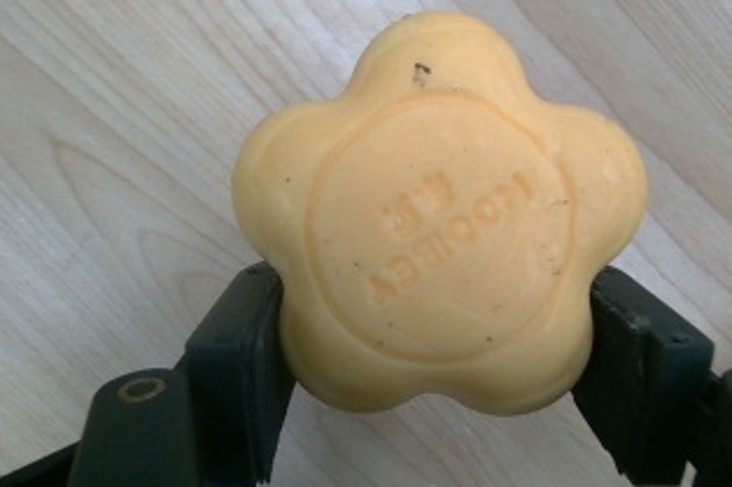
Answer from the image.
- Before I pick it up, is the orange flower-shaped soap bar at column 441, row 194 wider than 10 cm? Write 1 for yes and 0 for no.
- 0
